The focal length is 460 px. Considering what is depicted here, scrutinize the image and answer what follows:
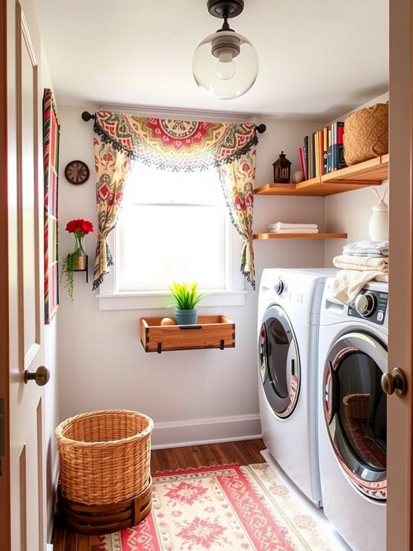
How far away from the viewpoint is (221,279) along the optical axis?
323 cm

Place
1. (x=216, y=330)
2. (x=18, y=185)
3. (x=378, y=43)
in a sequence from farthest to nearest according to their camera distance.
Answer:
(x=216, y=330)
(x=378, y=43)
(x=18, y=185)

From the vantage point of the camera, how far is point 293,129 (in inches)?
127

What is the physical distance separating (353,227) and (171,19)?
5.70 feet

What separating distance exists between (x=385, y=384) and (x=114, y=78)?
2105 mm

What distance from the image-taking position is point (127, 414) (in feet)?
8.55

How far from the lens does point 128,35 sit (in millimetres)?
1970

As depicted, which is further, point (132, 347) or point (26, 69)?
point (132, 347)

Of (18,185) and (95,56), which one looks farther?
(95,56)

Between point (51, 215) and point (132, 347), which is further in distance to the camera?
point (132, 347)

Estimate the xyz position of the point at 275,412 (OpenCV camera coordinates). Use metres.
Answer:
(0.40, 0.79, 2.64)

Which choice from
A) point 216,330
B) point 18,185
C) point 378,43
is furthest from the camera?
point 216,330

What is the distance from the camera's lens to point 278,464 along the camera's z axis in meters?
2.78

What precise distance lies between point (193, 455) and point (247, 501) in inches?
24.7

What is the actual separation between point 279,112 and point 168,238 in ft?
3.65

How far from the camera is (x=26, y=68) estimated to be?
1.15 meters

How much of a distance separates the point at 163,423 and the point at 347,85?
2.37m

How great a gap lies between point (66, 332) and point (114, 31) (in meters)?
1.76

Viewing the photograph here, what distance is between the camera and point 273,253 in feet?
10.7

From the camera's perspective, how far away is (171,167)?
9.74 feet

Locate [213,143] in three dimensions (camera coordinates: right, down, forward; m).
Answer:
(0.04, -0.86, 3.00)

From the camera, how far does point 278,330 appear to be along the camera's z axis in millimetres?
2607

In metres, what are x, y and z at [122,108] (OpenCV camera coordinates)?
(-0.53, -1.06, 2.91)
